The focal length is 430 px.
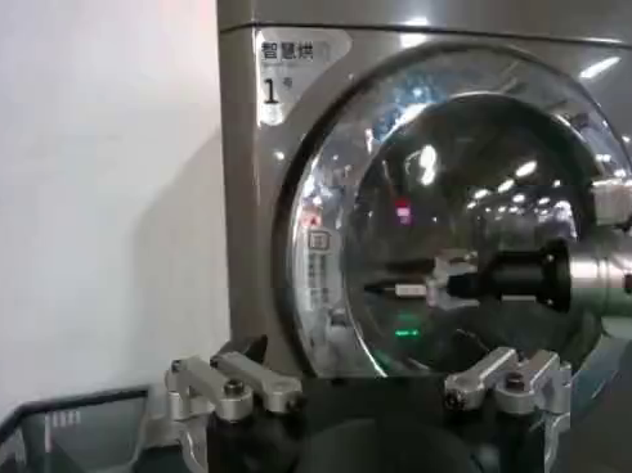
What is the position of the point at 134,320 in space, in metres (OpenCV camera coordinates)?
(-0.496, 0.231, 1.192)

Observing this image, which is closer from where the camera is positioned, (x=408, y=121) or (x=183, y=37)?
(x=408, y=121)

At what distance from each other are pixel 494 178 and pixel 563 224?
117 mm

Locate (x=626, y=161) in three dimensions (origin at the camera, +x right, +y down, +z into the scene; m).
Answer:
(0.454, -0.110, 0.591)

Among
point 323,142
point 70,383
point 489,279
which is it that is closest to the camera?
point 489,279

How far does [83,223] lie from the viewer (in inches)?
46.06

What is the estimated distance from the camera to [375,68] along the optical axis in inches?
21.49

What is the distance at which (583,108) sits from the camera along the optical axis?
1.905ft

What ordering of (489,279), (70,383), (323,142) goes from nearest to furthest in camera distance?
1. (489,279)
2. (323,142)
3. (70,383)

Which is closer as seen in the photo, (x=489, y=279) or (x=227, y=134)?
(x=489, y=279)

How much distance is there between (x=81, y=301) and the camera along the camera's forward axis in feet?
3.824

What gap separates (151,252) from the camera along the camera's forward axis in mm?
1202

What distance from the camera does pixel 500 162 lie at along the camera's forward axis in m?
0.580

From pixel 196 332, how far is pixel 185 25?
34.51 inches

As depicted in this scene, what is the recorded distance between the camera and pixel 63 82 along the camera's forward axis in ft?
3.828

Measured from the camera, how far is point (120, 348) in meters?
1.185

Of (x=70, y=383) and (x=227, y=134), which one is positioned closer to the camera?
(x=227, y=134)

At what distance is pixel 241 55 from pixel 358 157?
0.192 m

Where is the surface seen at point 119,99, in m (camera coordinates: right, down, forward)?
(-0.538, -0.376, 1.192)

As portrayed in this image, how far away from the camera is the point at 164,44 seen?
1217 millimetres

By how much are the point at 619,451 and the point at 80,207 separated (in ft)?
4.282

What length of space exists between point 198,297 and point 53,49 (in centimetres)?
76.6

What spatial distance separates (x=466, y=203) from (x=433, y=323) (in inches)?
6.72
